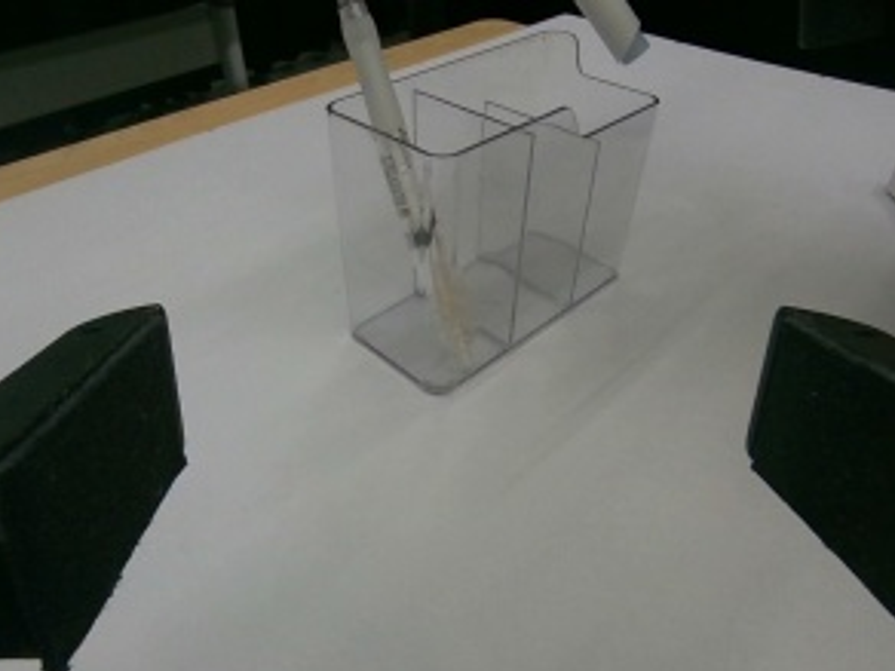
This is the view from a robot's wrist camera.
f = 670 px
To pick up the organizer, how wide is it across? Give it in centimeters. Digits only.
13.2
